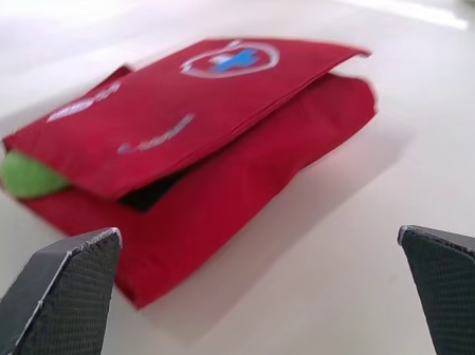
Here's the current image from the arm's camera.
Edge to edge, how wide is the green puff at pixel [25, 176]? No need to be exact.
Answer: 2 cm
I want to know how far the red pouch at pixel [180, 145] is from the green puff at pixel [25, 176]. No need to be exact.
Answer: 9 cm
